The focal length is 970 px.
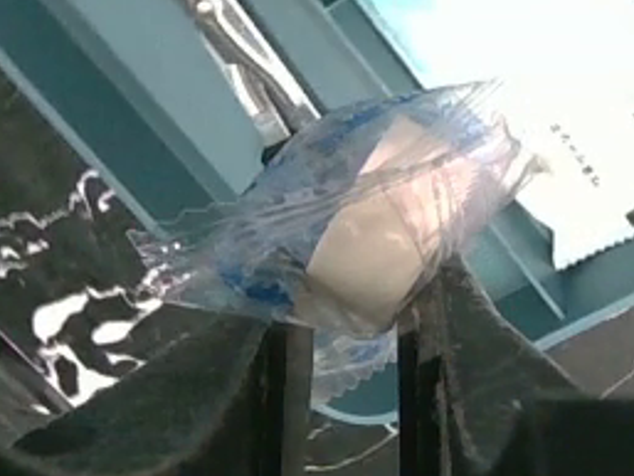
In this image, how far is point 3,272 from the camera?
324 millimetres

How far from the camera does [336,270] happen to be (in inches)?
4.96

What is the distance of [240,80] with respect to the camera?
267 millimetres

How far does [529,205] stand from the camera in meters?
0.262

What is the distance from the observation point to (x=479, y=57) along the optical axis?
0.799 feet

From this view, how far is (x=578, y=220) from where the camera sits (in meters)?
0.262

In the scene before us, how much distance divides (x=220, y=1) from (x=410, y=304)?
160 mm

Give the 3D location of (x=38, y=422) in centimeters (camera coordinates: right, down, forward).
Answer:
(-9.7, 6.4, 36.0)

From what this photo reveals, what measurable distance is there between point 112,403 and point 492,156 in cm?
7.2

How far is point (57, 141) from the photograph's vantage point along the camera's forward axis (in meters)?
0.293

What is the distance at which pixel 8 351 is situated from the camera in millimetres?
344

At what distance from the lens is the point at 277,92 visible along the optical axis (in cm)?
26.6

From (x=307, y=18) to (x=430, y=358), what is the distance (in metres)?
0.175

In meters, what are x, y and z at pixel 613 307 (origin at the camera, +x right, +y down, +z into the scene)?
(0.077, 0.018, 0.248)

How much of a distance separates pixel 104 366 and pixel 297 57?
0.442 ft

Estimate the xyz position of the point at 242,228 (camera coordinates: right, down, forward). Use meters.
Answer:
(-0.010, -0.002, 0.138)

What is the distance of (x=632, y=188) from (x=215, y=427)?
202mm
